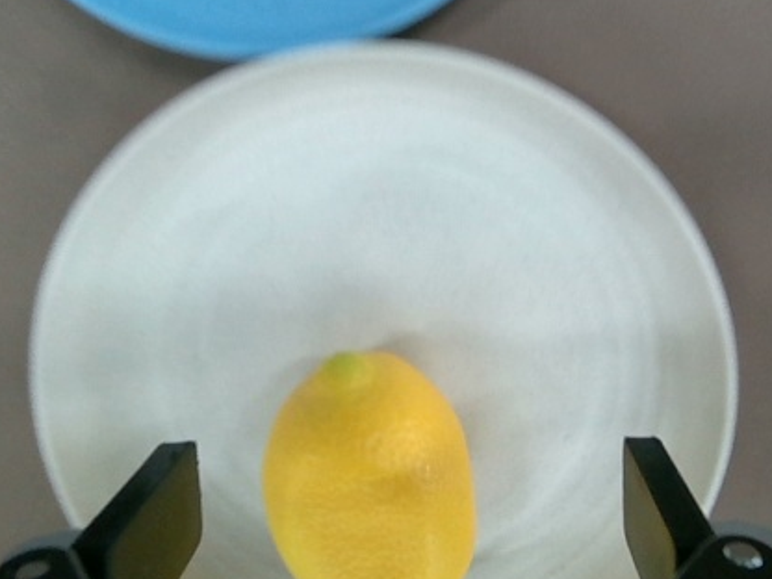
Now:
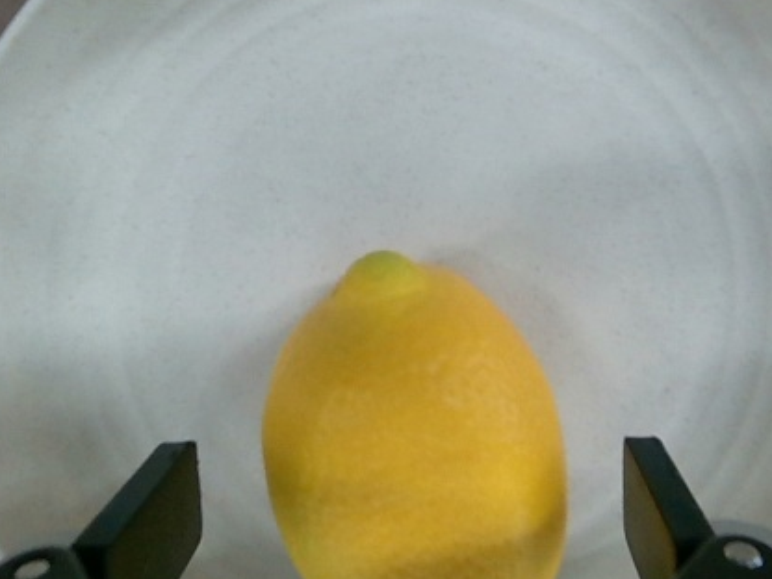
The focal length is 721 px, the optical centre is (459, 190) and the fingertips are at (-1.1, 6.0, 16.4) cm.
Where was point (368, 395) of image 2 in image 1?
[327, 459]
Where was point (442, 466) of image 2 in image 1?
[375, 507]
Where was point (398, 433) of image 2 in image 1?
[346, 485]
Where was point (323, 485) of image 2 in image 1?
[297, 515]
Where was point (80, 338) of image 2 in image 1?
[138, 391]
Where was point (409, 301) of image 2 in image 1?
[358, 393]
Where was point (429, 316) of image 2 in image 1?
[371, 404]
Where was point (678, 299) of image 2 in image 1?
[576, 371]
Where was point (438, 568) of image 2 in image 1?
[374, 571]
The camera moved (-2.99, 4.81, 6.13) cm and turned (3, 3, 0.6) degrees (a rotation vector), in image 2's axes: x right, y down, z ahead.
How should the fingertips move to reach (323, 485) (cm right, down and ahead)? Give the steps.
Match in image 1: (297, 515)
Lens distortion: small
With the camera's turn undone = (297, 515) rotated by (-3, -3, -0.6) degrees = (256, 568)
Parallax in y = 568 − 485 = 83 px
Pixels from centre = 568 − 190 = 378 px
Depth = (focal length × move down − pixels from centre × move ahead) ÷ parallax = (721 × 4.81 − 378 × 6.13) ÷ 83 = (3468.01 − 2317.14) ÷ 83 = 1150.87 ÷ 83 = 13.9 cm
Right of the camera = (x − centre x) × depth ÷ focal length = (323 − 459) × 13.9 ÷ 721 = -2.6 cm
Down from the camera = (y − centre y) × depth ÷ focal length = (485 − 190) × 13.9 ÷ 721 = 5.7 cm
Offset = (right, down, depth) − fingertips = (-2.6, 5.7, 13.9) − (-1.1, 6.0, 16.4) = (-1.5, -0.3, -2.5) cm
Between the fingers? yes
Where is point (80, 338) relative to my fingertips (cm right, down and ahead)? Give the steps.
Match in image 1: (138, 391)
Lens distortion: small
With the camera's turn undone = (138, 391) rotated by (-3, -3, -0.6) degrees = (88, 442)
Parallax in y = 442 − 338 = 104 px
Pixels from centre = 442 − 190 = 252 px
Depth = (focal length × move down − pixels from centre × move ahead) ÷ parallax = (721 × 4.81 − 252 × 6.13) ÷ 104 = (3468.01 − 1544.76) ÷ 104 = 1923.25 ÷ 104 = 18.5 cm
Right of the camera = (x − centre x) × depth ÷ focal length = (80 − 459) × 18.5 ÷ 721 = -9.7 cm
Down from the camera = (y − centre y) × depth ÷ focal length = (338 − 190) × 18.5 ÷ 721 = 3.8 cm
Offset = (right, down, depth) − fingertips = (-9.7, 3.8, 18.5) − (-1.1, 6.0, 16.4) = (-8.6, -2.2, 2.1) cm
Between the fingers? no
